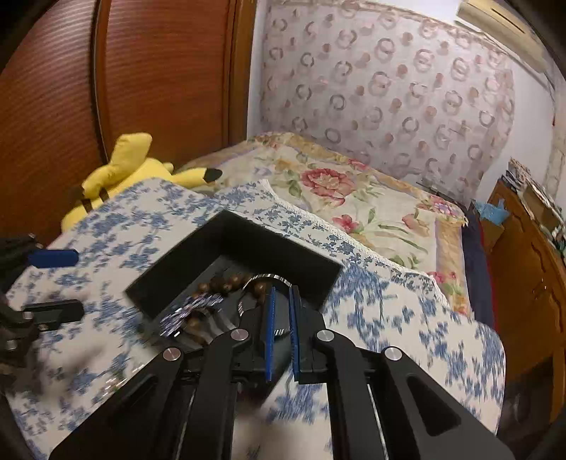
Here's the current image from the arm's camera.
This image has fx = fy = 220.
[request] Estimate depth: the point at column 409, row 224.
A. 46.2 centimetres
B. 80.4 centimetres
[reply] B
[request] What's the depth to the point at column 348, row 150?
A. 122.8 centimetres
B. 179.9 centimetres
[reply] B
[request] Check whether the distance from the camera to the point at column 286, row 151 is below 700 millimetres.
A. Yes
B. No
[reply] B
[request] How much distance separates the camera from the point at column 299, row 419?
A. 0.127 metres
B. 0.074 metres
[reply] A
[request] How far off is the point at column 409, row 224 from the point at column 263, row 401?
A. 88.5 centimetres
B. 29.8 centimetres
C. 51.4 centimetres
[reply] A
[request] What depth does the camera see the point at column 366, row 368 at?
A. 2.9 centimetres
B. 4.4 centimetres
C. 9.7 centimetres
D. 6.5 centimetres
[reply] D
